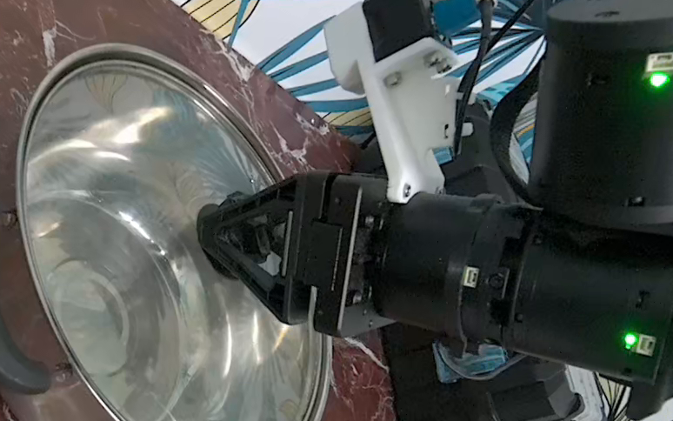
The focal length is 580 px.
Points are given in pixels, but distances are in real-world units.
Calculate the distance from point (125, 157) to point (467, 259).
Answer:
Somewhere around 9.3 in.
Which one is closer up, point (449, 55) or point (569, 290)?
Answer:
The closer one is point (569, 290).
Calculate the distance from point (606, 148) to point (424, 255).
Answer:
Roughly 2.9 in in a straight line.
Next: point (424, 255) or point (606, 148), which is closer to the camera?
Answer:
I'd say point (606, 148).
